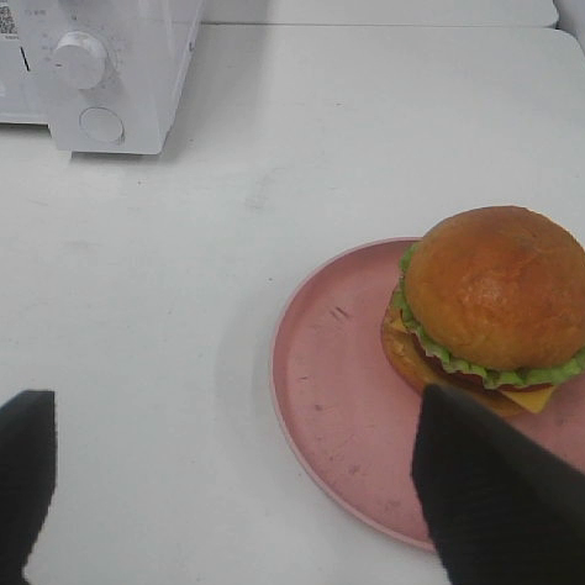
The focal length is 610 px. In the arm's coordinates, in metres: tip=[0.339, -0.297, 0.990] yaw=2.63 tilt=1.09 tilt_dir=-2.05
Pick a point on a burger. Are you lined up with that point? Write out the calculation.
Burger: at (499, 302)
Going straight down, the gripper lands: below the image
Offset right in the image ≈ 0.133 m
Offset up in the image ≈ 0.140 m
Image right, in the arm's axes = (cos(yaw), sin(yaw)) = (cos(2.63), sin(2.63)) = (-0.872, 0.490)
Image up, in the arm's axes = (-sin(yaw), cos(yaw)) = (-0.490, -0.872)
Move = offset right × image right + offset up × image up = 0.133 × (-0.872, 0.490) + 0.140 × (-0.490, -0.872) = (-0.185, -0.057) m
Goal = tip + move = (0.339, -0.297) + (-0.185, -0.057) = (0.154, -0.354) m
Distance to move = √((-0.185)² + (-0.057)²) = 0.194 m
Lined up (within 0.02 m)? 0.194 ≥ 0.02, so no
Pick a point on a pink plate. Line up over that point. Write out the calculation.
Pink plate: at (336, 395)
Going straight down, the gripper lands: below the image
Offset right in the image ≈ 0.060 m
Offset up in the image ≈ 0.143 m
Image right, in the arm's axes = (cos(yaw), sin(yaw)) = (cos(2.63), sin(2.63)) = (-0.872, 0.490)
Image up, in the arm's axes = (-sin(yaw), cos(yaw)) = (-0.490, -0.872)
Move = offset right × image right + offset up × image up = 0.060 × (-0.872, 0.490) + 0.143 × (-0.490, -0.872) = (-0.122, -0.095) m
Goal = tip + move = (0.339, -0.297) + (-0.122, -0.095) = (0.217, -0.392) m
Distance to move = √((-0.122)² + (-0.095)²) = 0.155 m
Already lined up (within 0.02 m)? 0.155 ≥ 0.02, so no
